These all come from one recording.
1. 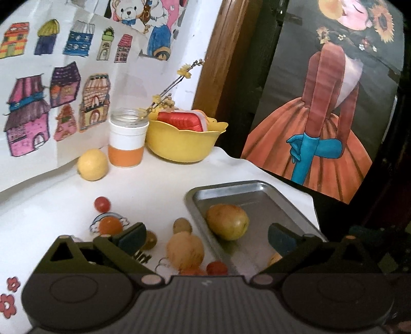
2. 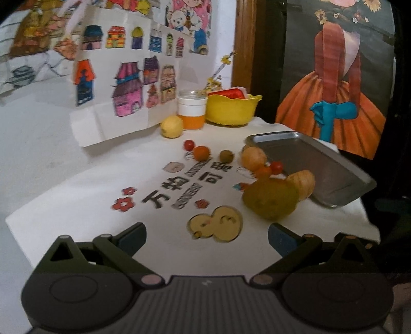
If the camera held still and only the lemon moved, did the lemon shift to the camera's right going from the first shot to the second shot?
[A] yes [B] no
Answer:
A
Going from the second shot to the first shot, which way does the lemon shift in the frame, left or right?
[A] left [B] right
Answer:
A
